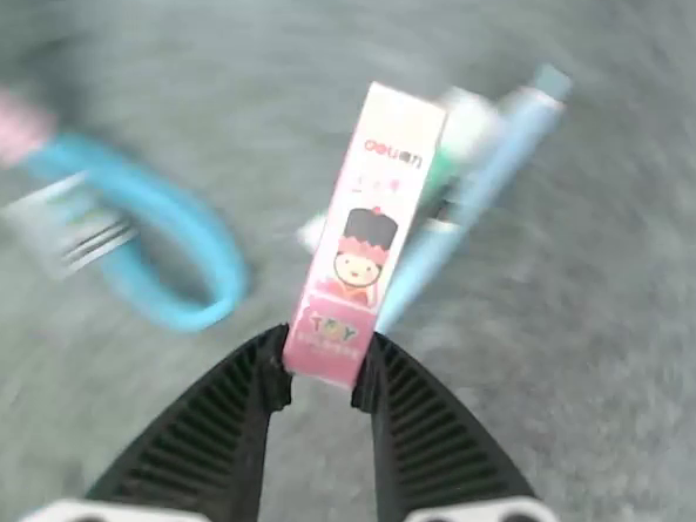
I need the actual distance from the eraser at pixel (369, 239) to the spot at pixel (519, 66), not the on-screen one.
A) 20.4 in
B) 2.7 in
C) 10.3 in
D) 5.2 in
D) 5.2 in
How far from the spot at pixel (263, 348) is the spot at pixel (378, 115)?
A) 2.3 in
B) 1.6 in
C) 3.2 in
D) 1.1 in
A) 2.3 in
how far away is the eraser at pixel (369, 239) from the camera in this shot
A) 8.6 in
B) 4.5 in
B) 4.5 in
